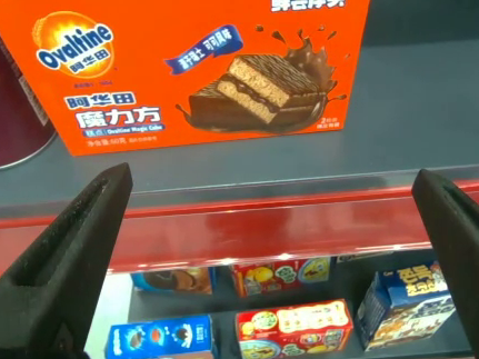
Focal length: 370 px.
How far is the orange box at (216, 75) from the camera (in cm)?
19.0
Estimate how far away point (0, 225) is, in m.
0.198
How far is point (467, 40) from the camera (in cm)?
28.3
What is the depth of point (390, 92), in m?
0.246
